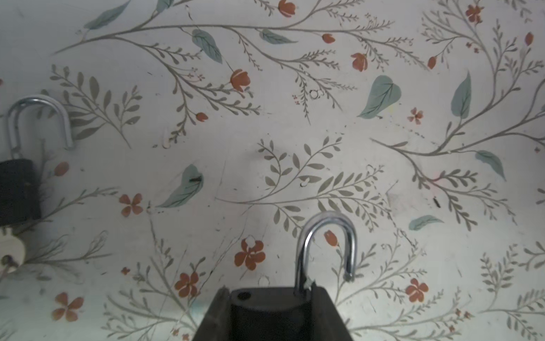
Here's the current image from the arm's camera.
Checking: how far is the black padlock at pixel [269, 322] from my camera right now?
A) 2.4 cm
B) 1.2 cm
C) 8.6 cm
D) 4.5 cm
C)
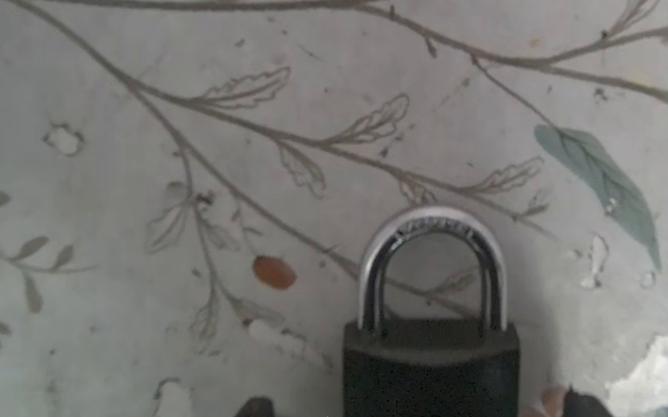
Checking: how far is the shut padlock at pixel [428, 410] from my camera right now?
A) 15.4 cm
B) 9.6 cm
B)
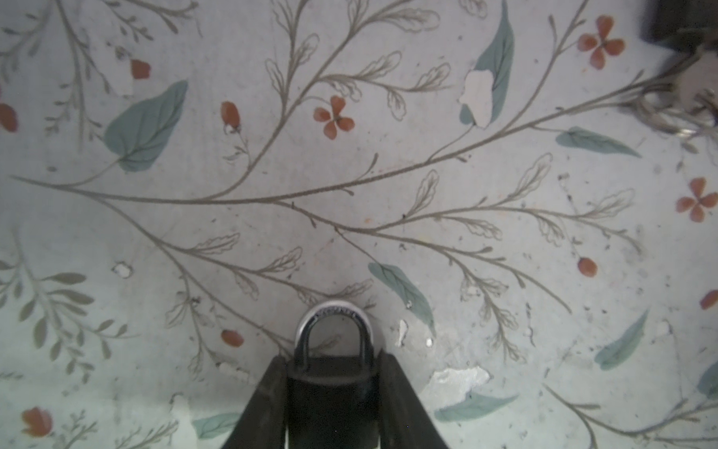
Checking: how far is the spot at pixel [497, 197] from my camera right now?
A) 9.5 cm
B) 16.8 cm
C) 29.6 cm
A)
